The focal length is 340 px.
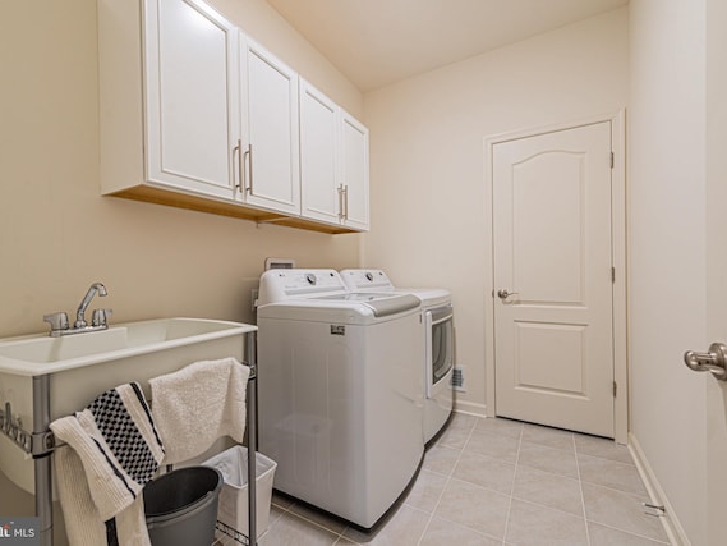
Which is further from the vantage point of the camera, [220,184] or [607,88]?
[607,88]

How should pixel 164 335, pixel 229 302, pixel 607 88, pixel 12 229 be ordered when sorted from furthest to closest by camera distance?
1. pixel 607 88
2. pixel 229 302
3. pixel 164 335
4. pixel 12 229

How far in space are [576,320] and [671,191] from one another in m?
1.08

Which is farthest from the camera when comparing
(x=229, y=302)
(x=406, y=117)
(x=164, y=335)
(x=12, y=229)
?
(x=406, y=117)

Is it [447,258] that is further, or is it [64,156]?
[447,258]

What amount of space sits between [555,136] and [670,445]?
6.18ft

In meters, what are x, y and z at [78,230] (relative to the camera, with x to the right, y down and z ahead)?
(-1.05, -0.15, 1.24)

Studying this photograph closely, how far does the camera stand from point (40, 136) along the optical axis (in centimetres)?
115

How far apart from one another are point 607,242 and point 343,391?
1948 millimetres

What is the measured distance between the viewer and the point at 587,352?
2.25 m

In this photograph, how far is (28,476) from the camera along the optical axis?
76cm

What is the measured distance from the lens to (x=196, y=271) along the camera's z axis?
1638 mm

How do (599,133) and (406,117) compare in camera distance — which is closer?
(599,133)

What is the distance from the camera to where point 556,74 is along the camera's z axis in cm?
234

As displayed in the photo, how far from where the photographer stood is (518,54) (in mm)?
2451

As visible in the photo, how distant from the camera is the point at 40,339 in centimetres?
103

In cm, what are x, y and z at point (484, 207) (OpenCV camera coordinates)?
(91, -49, 256)

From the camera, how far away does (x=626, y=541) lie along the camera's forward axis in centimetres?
137

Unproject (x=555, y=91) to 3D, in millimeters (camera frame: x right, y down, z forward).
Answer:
(1313, -1243, 2344)

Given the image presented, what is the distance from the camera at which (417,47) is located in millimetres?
2493

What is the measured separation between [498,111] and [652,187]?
1.22 meters

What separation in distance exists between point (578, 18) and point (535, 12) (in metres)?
0.32

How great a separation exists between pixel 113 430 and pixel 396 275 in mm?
2379
